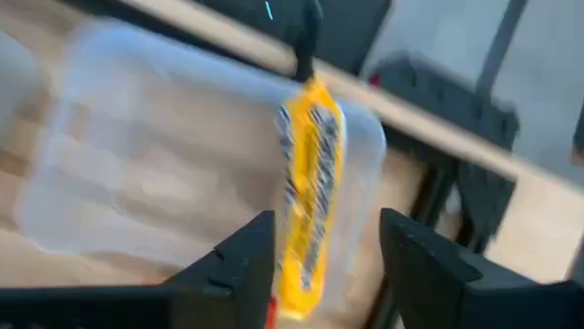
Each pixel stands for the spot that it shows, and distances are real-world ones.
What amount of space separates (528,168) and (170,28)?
0.358 m

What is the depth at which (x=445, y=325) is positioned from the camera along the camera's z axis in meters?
0.065

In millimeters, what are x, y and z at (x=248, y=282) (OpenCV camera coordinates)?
(-9, 25, 67)

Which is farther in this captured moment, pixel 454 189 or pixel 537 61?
pixel 537 61

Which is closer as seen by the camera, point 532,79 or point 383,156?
point 383,156

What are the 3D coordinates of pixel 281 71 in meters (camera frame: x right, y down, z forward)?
(-0.008, -0.079, 0.269)

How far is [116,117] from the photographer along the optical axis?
0.262 metres

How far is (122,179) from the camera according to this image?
26.4 centimetres

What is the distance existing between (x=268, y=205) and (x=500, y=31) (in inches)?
51.86

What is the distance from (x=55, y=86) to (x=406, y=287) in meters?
0.298

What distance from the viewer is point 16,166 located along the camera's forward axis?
25.5 cm

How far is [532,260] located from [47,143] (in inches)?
17.98

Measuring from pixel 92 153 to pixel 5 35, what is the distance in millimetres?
110

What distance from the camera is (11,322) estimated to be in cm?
3.6

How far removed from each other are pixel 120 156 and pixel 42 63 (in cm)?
9.5

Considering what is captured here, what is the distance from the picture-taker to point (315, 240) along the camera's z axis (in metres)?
0.183

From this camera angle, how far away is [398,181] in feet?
0.945

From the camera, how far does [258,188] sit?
0.276 meters

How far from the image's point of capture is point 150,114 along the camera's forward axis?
0.265 meters

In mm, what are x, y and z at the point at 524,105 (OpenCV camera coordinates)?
(911, -230, 1186)

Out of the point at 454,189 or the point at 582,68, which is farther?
the point at 582,68
